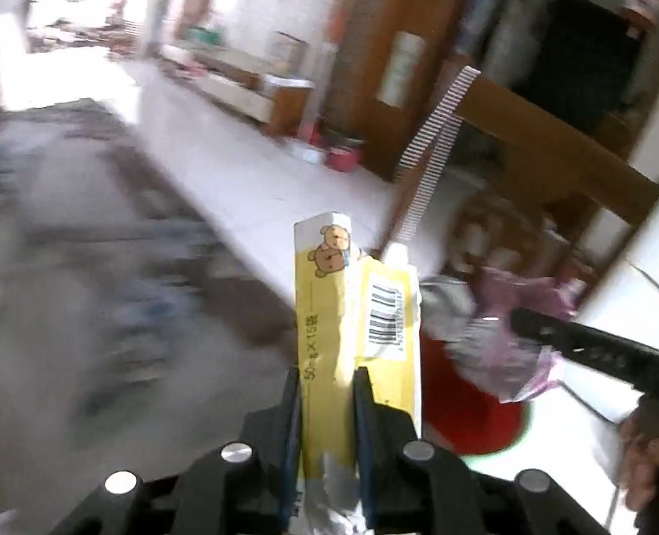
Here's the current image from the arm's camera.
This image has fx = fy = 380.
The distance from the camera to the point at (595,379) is 132cm.
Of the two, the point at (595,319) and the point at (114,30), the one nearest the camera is the point at (595,319).
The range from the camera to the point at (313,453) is 10cm.
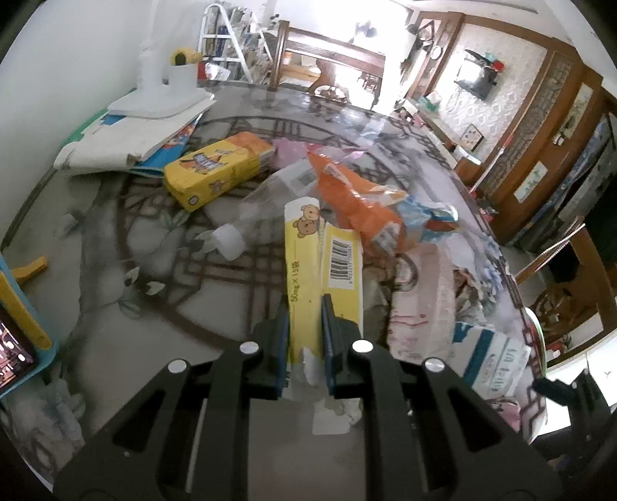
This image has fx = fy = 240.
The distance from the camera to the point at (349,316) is 13cm.
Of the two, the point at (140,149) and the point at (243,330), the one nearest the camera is the point at (243,330).
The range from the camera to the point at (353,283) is 15cm.
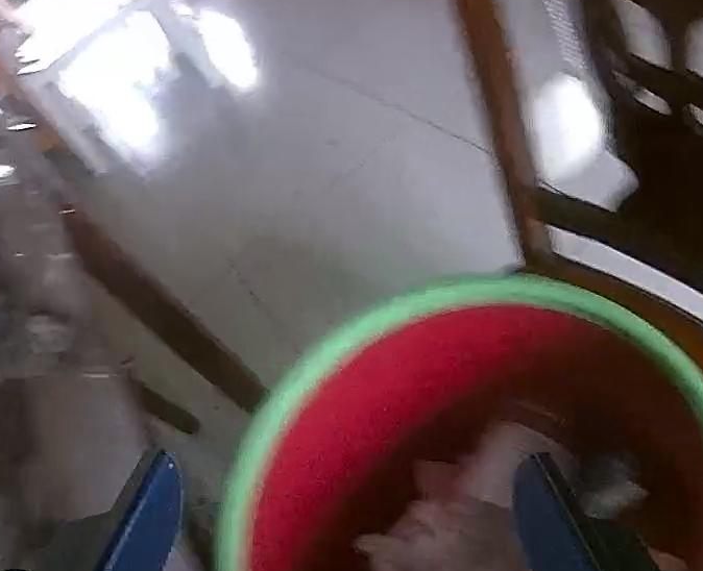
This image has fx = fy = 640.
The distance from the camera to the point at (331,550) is 38cm.
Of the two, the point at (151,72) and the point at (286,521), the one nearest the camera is the point at (286,521).
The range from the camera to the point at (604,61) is 44cm.
